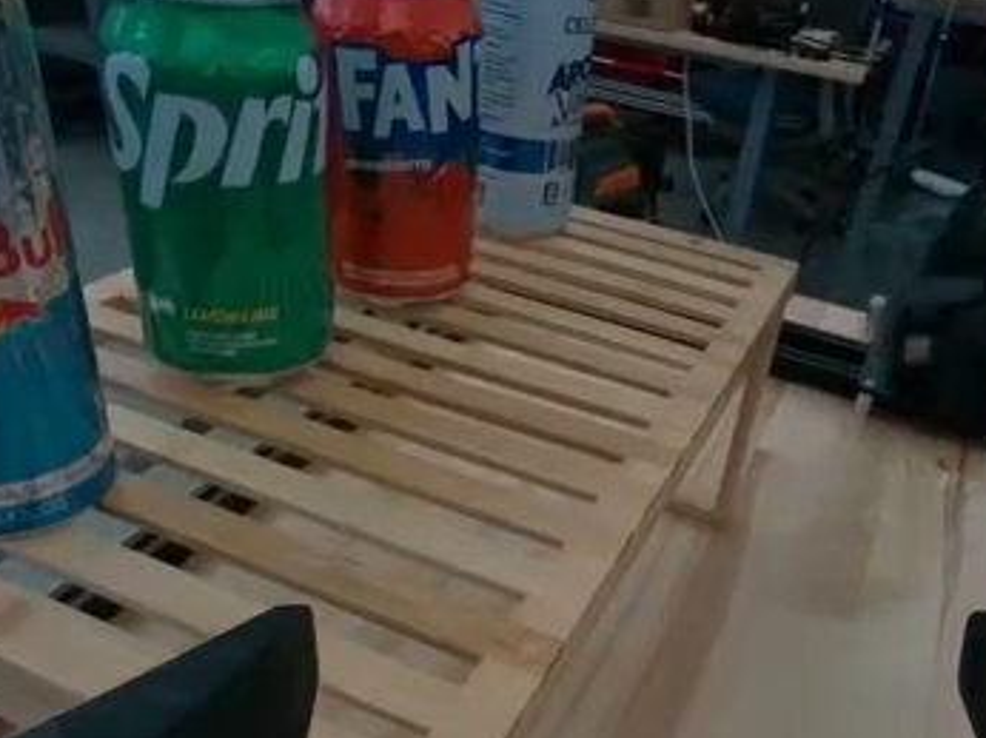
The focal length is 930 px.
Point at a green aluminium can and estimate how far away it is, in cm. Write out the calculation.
Pixel: (215, 81)
Edges: (121, 183), (321, 176)
Size in the image = sqrt((321 - 121)^2 + (183 - 176)^2) = 200 px
Real size: about 5.8 cm
Distance = focal length * real size / size in the image = 930 * 5.8 / 200 = 27.0 cm
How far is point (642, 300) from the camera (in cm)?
43.2
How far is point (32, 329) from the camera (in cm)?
21.9
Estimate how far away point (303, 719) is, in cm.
10.2
